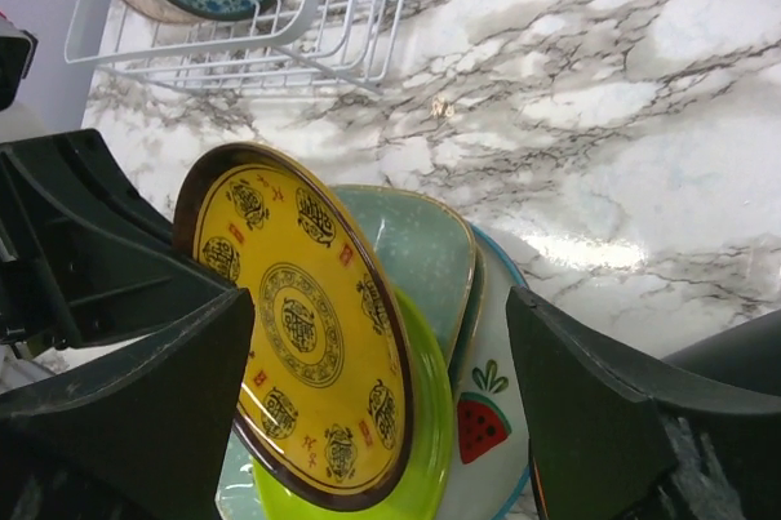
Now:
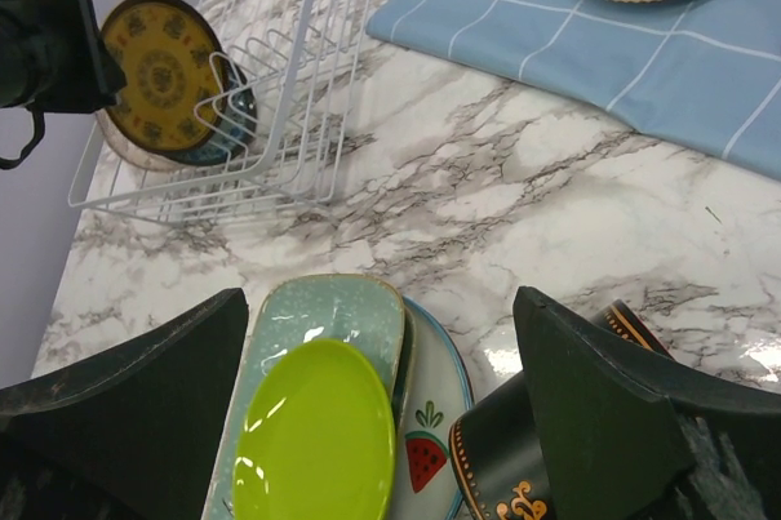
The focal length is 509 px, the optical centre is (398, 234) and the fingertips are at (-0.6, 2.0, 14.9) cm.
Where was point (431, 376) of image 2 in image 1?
[496, 328]
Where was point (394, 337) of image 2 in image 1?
[458, 281]
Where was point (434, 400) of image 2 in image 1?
[498, 360]
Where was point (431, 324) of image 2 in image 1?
[501, 261]
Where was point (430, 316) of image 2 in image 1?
[500, 250]
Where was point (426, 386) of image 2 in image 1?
[489, 341]
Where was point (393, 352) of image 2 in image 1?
[454, 302]
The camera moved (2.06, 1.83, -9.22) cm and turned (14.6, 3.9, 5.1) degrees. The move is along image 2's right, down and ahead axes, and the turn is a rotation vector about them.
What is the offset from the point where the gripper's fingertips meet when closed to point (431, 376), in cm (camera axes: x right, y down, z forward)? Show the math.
Match in image 1: (496, 328)
Lens distortion: small
Without the rotation = (496, 328) rotated by (-14.6, -3.9, -5.1) degrees = (481, 461)
Disparity in y = 461 - 376 = 85 px
Pixels from centre = 461 - 234 = 227 px
Depth = (focal length * move down - pixels from centre * move ahead) / disparity = (509 * 1.83 - 227 * (-9.22)) / 85 = (931.47 - (-2092.94)) / 85 = 3024.41 / 85 = 35.6 cm
Right of the camera = (x - centre x) * depth / focal length = (431 - 398) * 35.6 / 509 = 2.3 cm
Down from the camera = (y - centre y) * depth / focal length = (376 - 234) * 35.6 / 509 = 9.9 cm
From the fingertips = (right, down, depth) - fingertips = (2.3, 9.9, 35.6) - (-0.6, 2.0, 14.9) = (2.9, 7.9, 20.7) cm
If I closed now, would that point be between the fingertips? no
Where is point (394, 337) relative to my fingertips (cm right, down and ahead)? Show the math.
Match in image 1: (458, 281)
Lens distortion: small
Without the rotation = (458, 281) rotated by (-14.6, -3.9, -5.1) degrees = (436, 413)
Disparity in y = 413 - 337 = 76 px
Pixels from centre = 413 - 234 = 179 px
Depth = (focal length * move down - pixels from centre * move ahead) / disparity = (509 * 1.83 - 179 * (-9.22)) / 76 = (931.47 - (-1650.38)) / 76 = 2581.85 / 76 = 34.0 cm
Right of the camera = (x - centre x) * depth / focal length = (394 - 398) * 34.0 / 509 = -0.3 cm
Down from the camera = (y - centre y) * depth / focal length = (337 - 234) * 34.0 / 509 = 6.9 cm
From the fingertips = (right, down, depth) - fingertips = (-0.3, 6.9, 34.0) - (-0.6, 2.0, 14.9) = (0.3, 4.9, 19.1) cm
If I closed now, would that point be between the fingertips? no
